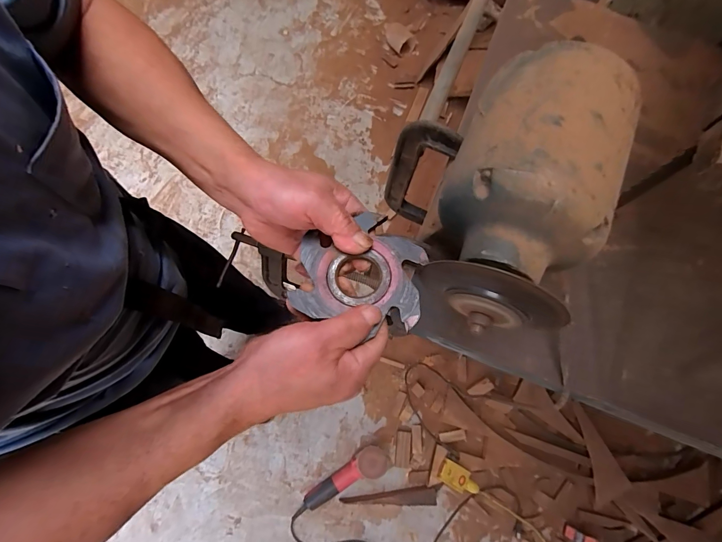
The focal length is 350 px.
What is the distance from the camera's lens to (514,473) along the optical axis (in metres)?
1.131

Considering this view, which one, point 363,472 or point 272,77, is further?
point 272,77

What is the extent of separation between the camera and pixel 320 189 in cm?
28.1

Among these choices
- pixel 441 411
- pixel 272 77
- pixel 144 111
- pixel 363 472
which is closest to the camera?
pixel 144 111

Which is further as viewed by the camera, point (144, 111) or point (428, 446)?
point (428, 446)

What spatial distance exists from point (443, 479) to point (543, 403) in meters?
0.443

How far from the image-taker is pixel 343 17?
65.30 inches

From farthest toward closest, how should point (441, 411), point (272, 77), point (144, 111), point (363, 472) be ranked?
point (272, 77), point (441, 411), point (363, 472), point (144, 111)

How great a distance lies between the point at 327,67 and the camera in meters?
1.595

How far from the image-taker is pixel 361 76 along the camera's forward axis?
5.238ft

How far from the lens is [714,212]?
477 mm

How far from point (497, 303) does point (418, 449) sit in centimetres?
105.5

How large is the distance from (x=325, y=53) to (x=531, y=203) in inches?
65.61

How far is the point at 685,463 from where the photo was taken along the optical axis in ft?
3.965

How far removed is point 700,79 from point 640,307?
41.2cm

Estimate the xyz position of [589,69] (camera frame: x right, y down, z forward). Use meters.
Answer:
(0.181, -0.159, 0.280)

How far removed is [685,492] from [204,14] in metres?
2.647

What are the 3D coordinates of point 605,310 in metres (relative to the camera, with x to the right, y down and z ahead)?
(0.307, 0.050, 0.444)

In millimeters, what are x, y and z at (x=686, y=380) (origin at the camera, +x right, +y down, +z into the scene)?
(395, 132, 428)

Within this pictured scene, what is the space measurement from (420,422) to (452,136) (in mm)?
992

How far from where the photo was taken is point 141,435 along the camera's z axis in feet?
0.801

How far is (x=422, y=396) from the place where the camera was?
1191mm

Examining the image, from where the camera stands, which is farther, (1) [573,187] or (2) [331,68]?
(2) [331,68]
